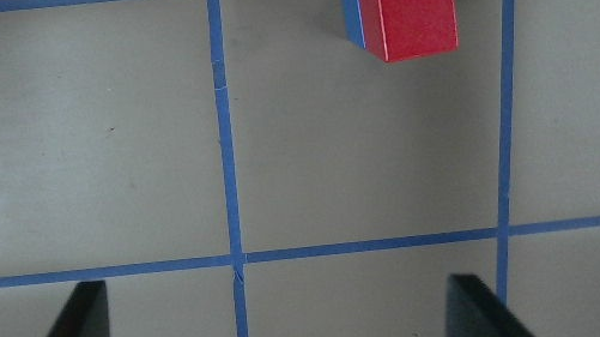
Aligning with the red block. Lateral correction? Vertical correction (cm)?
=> Right: 9.7 cm and up: 8.5 cm.
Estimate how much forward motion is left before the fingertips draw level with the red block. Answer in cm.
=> About 20.2 cm.
